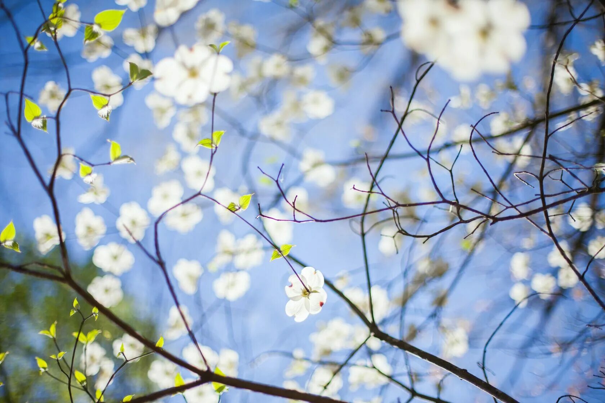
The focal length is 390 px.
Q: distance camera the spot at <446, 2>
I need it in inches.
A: About 11.0 inches from the camera.
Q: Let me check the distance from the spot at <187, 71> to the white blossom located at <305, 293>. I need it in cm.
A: That's roughly 27.6 centimetres.
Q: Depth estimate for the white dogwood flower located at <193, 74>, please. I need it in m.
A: The camera is 0.430 metres from the white dogwood flower located at <193, 74>.
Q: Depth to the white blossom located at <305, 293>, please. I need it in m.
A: I'd say 0.418 metres.
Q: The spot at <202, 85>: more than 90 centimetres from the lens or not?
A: no
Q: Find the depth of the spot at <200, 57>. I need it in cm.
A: The spot at <200, 57> sits about 42.4 centimetres away.
